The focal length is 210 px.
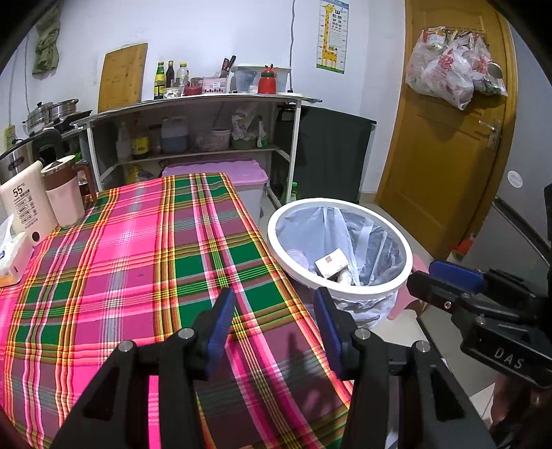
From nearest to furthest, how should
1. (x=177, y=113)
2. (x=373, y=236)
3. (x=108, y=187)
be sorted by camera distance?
(x=373, y=236) < (x=108, y=187) < (x=177, y=113)

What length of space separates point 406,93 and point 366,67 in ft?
1.18

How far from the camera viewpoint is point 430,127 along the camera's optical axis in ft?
3.07

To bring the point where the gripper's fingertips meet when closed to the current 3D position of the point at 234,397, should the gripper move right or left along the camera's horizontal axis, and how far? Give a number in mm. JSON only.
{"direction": "left", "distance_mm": 31}

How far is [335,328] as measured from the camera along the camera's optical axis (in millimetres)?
81

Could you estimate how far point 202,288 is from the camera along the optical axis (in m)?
0.23

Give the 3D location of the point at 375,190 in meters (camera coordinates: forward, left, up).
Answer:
(1.572, -0.843, 0.382)

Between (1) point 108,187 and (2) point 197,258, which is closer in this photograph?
(2) point 197,258

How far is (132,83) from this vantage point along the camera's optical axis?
2.548ft

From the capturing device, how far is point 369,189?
155.5 centimetres

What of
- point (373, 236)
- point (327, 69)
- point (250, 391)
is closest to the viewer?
point (250, 391)

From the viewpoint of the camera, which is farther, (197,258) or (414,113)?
(414,113)

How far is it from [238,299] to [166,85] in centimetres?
128.1

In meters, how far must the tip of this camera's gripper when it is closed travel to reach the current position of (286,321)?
0.09

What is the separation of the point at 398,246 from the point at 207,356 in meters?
0.36

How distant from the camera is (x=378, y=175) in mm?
1494

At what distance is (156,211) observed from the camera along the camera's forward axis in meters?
0.35

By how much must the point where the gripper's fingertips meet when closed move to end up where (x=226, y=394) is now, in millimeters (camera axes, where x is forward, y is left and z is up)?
(7, 38, -96)

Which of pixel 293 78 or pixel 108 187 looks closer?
pixel 108 187

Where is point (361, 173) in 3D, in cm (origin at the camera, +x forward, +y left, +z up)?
(143.6, -66.0, 47.5)

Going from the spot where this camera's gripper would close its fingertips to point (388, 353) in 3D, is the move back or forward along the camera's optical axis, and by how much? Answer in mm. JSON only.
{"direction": "back", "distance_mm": 65}

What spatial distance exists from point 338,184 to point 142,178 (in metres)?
1.33

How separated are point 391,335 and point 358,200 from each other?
3.745ft

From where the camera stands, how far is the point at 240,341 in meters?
0.18

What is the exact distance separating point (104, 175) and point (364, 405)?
1.23m

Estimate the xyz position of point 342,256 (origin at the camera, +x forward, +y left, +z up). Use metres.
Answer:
(0.345, -0.118, -0.032)

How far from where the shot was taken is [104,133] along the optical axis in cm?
76.4
